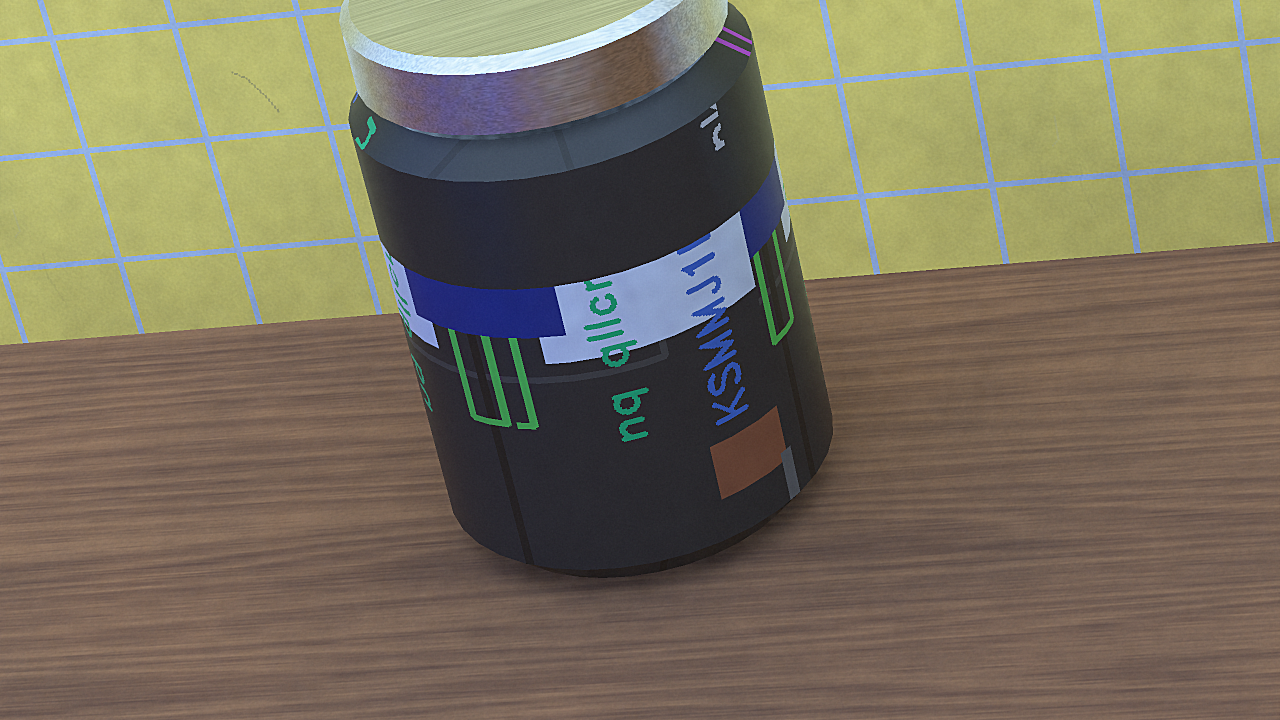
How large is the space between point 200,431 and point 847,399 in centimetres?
12.4

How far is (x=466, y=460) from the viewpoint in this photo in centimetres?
72.3

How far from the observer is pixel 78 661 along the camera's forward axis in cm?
74.0

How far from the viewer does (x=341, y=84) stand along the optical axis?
0.95 m

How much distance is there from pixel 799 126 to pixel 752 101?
0.783 ft

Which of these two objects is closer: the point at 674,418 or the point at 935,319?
the point at 674,418

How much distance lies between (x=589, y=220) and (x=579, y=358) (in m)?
0.03

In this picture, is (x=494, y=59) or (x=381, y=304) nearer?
(x=494, y=59)

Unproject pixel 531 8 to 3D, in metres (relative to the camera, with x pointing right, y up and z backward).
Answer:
(-0.017, 0.056, -0.687)

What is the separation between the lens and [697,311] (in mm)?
700

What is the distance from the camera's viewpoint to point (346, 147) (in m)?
0.96

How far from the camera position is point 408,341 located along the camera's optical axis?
2.379 ft

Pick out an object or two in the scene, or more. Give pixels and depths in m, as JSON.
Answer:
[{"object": "jar", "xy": [591, 271], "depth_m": 0.690}]

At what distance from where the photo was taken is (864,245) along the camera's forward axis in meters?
0.95

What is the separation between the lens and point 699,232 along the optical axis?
2.279 feet

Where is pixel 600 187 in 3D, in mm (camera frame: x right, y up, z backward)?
(-6, 27, -683)

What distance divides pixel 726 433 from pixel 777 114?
236 millimetres

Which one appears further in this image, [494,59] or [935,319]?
[935,319]
